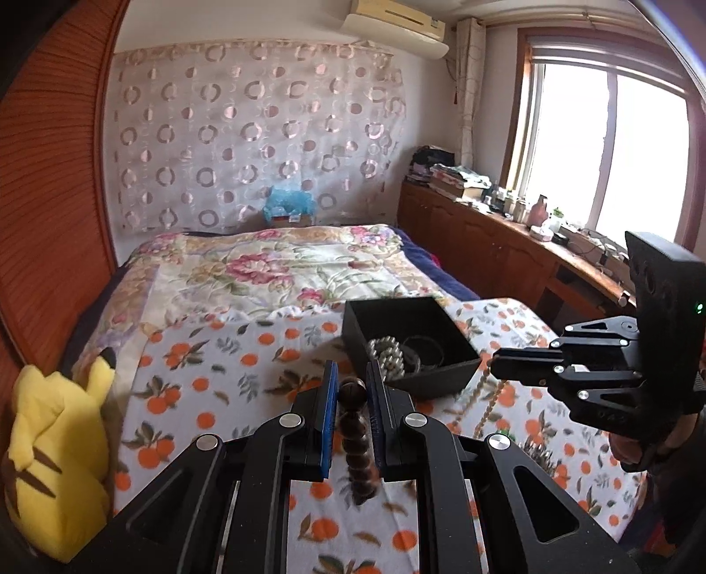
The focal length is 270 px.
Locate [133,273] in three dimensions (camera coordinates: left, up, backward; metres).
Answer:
(0.894, 0.108, -0.837)

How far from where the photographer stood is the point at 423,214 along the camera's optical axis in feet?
6.722

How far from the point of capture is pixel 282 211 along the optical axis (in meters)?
1.888

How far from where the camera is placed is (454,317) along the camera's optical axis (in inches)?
17.07

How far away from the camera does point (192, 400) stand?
0.243 metres

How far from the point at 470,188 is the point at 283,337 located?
5.864 feet

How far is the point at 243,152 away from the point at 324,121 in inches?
25.10

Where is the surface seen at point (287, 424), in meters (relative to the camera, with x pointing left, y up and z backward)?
(0.020, -0.038, -0.075)

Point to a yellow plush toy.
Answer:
(58,464)

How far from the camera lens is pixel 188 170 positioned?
151.9 centimetres

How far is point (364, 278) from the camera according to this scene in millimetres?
1090

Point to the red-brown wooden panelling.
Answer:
(49, 199)

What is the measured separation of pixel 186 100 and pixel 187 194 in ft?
2.366

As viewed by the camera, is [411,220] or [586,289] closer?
[586,289]

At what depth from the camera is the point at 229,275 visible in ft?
3.285

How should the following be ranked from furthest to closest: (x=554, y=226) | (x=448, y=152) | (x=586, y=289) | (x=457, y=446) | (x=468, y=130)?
1. (x=448, y=152)
2. (x=468, y=130)
3. (x=554, y=226)
4. (x=586, y=289)
5. (x=457, y=446)

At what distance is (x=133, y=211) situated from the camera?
1.461 m

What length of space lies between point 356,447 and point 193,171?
6.826ft

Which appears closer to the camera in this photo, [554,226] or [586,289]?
[586,289]

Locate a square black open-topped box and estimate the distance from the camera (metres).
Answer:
(446,380), 0.273 metres
